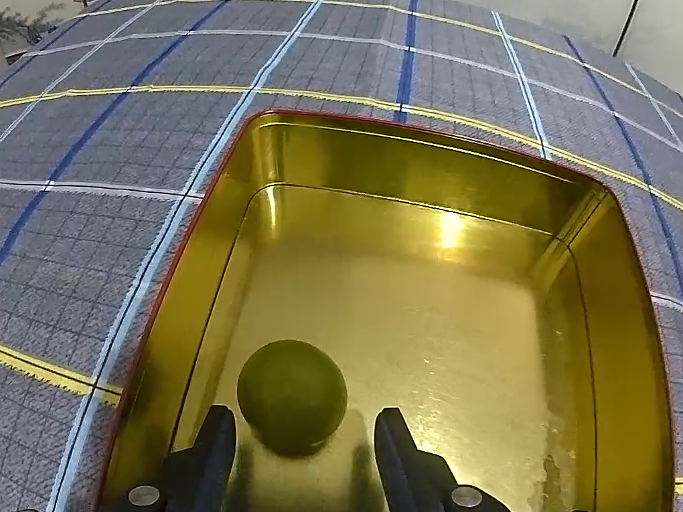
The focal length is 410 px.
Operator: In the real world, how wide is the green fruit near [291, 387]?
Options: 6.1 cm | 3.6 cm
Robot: 3.6 cm
